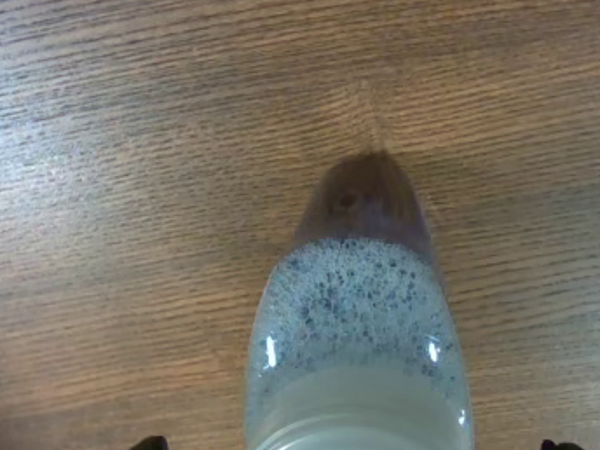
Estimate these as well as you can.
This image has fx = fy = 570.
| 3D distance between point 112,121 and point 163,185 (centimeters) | 3 |
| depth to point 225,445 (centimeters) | 24 |
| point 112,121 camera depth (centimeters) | 21 |
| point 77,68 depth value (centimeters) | 21 |
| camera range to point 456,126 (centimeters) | 19 |
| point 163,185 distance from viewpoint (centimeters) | 21 |
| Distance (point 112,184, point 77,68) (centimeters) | 4 |
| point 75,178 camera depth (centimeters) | 22 |
